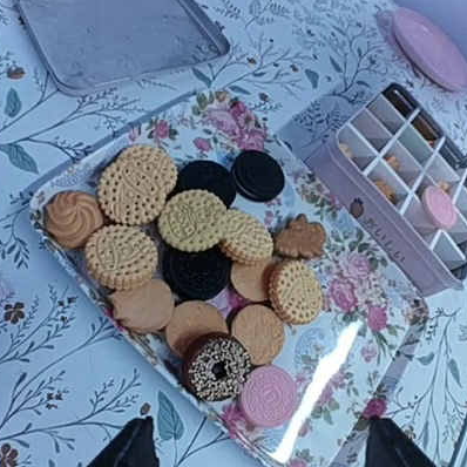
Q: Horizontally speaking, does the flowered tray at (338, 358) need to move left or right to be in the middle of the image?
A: Left
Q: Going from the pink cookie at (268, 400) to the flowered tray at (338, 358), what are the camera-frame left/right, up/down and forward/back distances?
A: 5.7 centimetres to the right, 1.5 centimetres up, 4.6 centimetres forward
